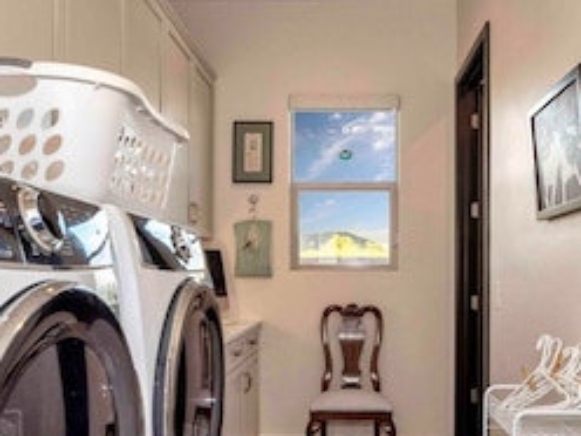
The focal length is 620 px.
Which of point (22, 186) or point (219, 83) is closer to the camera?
point (22, 186)

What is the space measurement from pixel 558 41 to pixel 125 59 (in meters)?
1.61

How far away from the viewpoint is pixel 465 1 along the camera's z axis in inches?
148

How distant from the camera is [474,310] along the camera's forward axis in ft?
12.1

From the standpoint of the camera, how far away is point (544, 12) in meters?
2.22

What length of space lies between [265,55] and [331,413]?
88.7 inches

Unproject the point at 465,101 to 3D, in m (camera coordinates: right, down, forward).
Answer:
(1.09, -0.69, 3.86)

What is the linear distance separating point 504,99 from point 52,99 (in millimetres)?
2095

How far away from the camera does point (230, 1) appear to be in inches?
163

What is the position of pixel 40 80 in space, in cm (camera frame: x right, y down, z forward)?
(-48, -26, 131)

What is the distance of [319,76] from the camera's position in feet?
13.3

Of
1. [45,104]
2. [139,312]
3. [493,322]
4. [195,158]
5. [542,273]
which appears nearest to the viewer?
[139,312]

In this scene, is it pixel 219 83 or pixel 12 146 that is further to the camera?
pixel 219 83

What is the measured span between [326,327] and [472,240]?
105 centimetres

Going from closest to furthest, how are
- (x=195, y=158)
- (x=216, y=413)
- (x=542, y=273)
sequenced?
(x=216, y=413) → (x=542, y=273) → (x=195, y=158)

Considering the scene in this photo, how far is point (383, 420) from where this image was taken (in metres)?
3.27

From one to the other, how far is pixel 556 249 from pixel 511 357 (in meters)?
0.70

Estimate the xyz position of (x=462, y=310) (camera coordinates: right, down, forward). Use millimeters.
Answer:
(1065, 577, 3687)

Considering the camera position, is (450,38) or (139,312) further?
(450,38)

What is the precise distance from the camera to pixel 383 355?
3.85m

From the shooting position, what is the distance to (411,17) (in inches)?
160

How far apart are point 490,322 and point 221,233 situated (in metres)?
1.82

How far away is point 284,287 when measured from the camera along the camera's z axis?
396 cm
